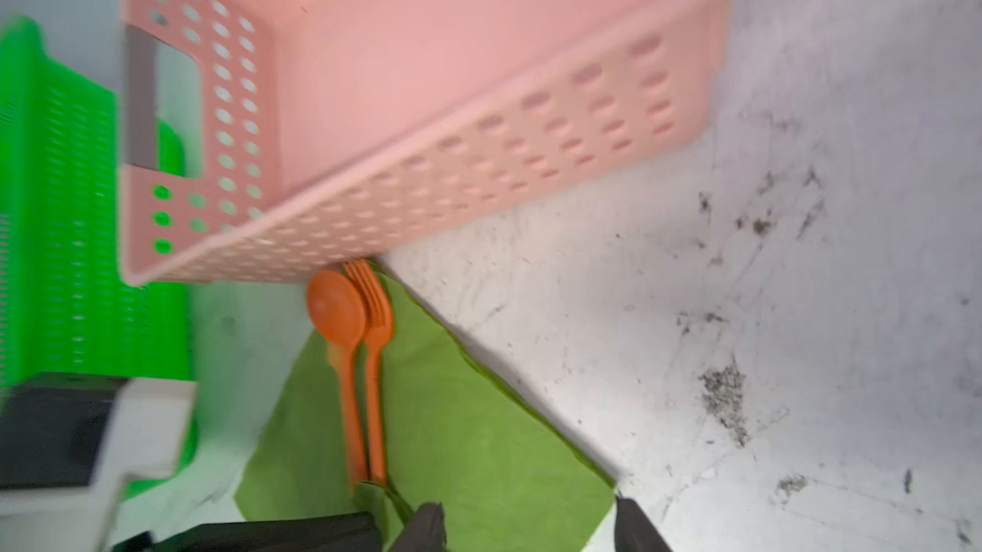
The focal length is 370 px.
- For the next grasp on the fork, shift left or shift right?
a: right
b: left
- b
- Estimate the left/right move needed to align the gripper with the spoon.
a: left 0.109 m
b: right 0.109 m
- a
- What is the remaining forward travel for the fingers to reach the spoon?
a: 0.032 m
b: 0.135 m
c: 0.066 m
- b
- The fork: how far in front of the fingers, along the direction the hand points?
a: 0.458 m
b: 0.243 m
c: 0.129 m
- c
